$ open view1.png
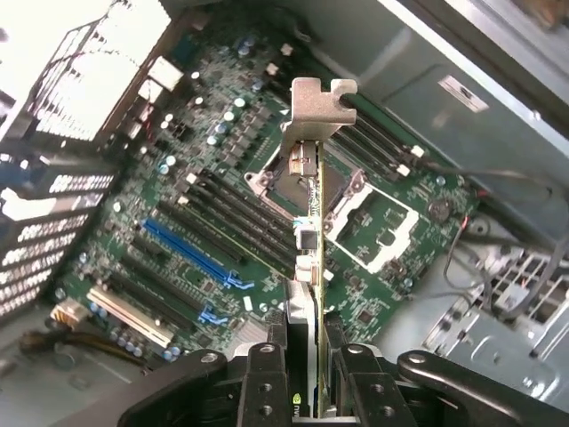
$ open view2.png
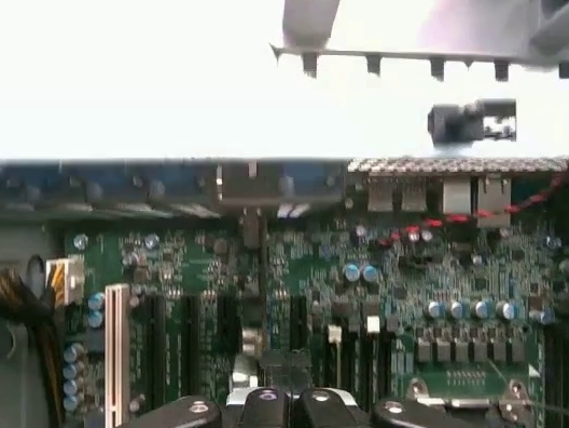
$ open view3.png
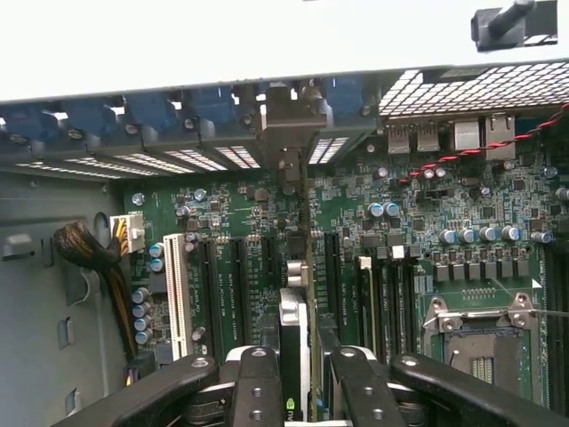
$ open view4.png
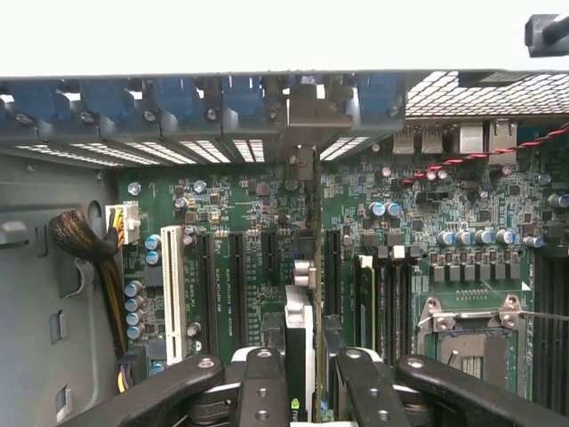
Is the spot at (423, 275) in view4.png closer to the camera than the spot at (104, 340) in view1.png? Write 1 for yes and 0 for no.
1
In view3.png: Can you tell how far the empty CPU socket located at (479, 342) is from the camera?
0.228 metres.
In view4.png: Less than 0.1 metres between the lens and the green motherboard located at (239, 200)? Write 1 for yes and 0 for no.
0
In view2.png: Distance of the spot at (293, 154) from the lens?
0.094 metres.
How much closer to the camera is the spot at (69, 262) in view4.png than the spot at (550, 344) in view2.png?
0.067 metres.
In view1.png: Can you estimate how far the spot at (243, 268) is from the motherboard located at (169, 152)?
0.126 metres.
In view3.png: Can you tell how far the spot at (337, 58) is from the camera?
0.078 metres.
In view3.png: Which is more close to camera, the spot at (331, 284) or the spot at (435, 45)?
The spot at (435, 45).
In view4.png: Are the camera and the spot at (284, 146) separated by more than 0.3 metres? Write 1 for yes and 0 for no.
0
